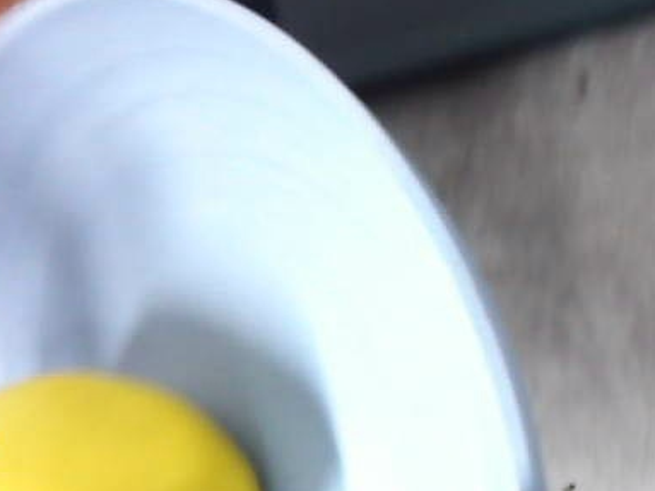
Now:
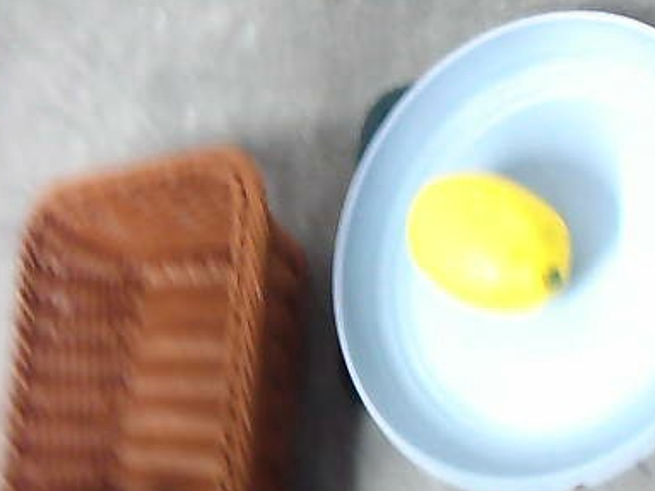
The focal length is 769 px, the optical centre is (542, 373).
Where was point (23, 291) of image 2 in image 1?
out of view
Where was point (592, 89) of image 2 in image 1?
out of view
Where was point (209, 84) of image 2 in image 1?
out of view
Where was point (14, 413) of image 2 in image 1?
out of view
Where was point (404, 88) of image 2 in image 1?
out of view
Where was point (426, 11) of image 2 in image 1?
out of view
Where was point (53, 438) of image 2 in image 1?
out of view
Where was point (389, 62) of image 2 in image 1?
out of view
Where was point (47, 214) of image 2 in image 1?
out of view
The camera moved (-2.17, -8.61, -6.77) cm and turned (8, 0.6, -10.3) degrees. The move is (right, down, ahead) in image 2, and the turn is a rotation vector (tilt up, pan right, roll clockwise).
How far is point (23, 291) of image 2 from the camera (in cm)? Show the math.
Match in image 1: out of view, so can't triangulate
Depth ≈ 42.4 cm
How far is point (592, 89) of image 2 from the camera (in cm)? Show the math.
Match in image 1: out of view, so can't triangulate
Depth ≈ 31.3 cm
